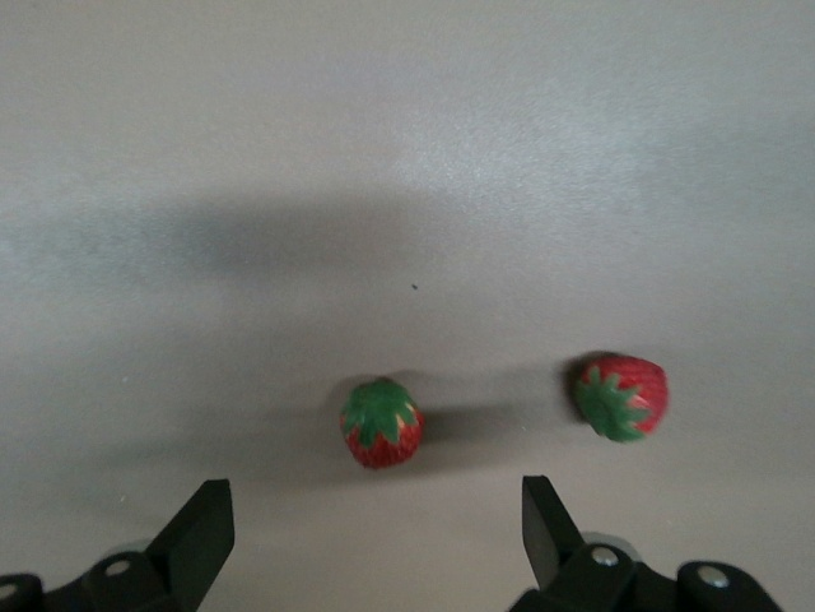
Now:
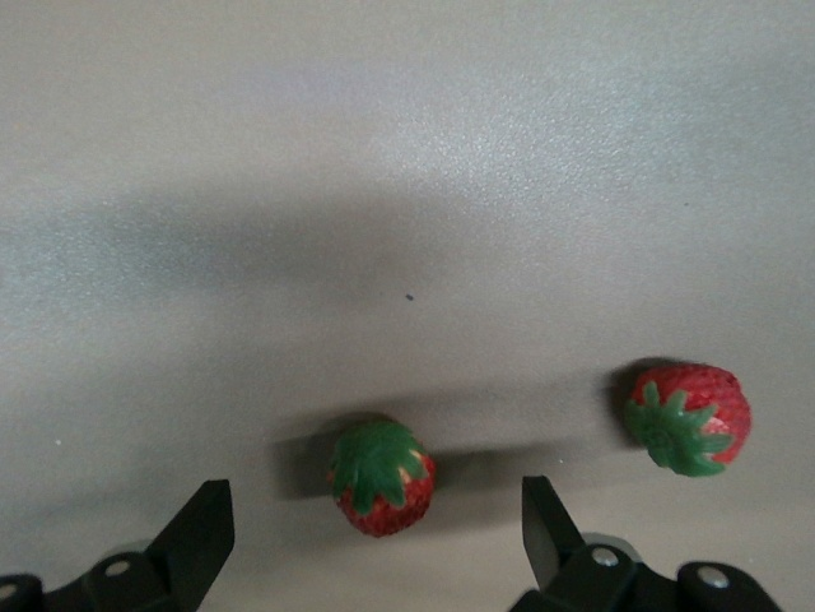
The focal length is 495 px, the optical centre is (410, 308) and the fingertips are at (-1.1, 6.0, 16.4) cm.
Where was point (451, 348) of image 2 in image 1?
[444, 330]
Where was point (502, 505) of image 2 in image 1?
[474, 457]
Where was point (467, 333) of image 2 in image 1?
[457, 319]
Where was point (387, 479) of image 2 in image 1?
[386, 422]
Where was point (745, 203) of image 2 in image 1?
[681, 236]
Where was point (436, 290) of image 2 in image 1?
[435, 282]
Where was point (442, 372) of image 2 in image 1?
[435, 349]
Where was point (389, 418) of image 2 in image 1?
[390, 380]
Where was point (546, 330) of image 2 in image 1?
[519, 322]
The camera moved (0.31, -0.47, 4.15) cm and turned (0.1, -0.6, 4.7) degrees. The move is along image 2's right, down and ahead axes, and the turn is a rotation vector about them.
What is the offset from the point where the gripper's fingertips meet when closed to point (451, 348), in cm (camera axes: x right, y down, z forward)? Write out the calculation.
Match in image 1: (444, 330)
Lens distortion: small
Without the rotation = (444, 330) rotated by (-0.1, 0.6, -4.7) degrees = (451, 328)
Parallax in y = 328 - 348 = -20 px
Pixels from centre = 328 - 308 = 20 px
Depth = (focal length * move down - pixels from centre * move ahead) / parallax = (495 * (-0.47) - 20 * 4.15) / (-20) = (-232.65 - 83) / (-20) = -315.65 / (-20) = 15.8 cm
Right of the camera = (x - centre x) * depth / focal length = (451 - 410) * 15.8 / 495 = 1.3 cm
Down from the camera = (y - centre y) * depth / focal length = (348 - 308) * 15.8 / 495 = 1.3 cm
From the fingertips = (right, down, depth) - fingertips = (1.3, 1.3, 15.8) - (-1.1, 6.0, 16.4) = (2.4, -4.7, -0.6) cm
Would the fingertips close on that exact spot? no
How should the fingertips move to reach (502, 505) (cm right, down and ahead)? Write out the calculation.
Match in image 1: (474, 457)
Lens distortion: small
Without the rotation = (474, 457) rotated by (-0.1, 0.6, -4.7) degrees = (491, 452)
Parallax in y = 452 - 505 = -53 px
Pixels from centre = 452 - 308 = 144 px
Depth = (focal length * move down - pixels from centre * move ahead) / parallax = (495 * (-0.47) - 144 * 4.15) / (-53) = (-232.65 - 597.6) / (-53) = -830.25 / (-53) = 15.7 cm
Right of the camera = (x - centre x) * depth / focal length = (502 - 410) * 15.7 / 495 = 2.9 cm
Down from the camera = (y - centre y) * depth / focal length = (505 - 308) * 15.7 / 495 = 6.2 cm
From the fingertips = (right, down, depth) - fingertips = (2.9, 6.2, 15.7) - (-1.1, 6.0, 16.4) = (4.0, 0.2, -0.7) cm
Would the fingertips close on that exact spot? maybe
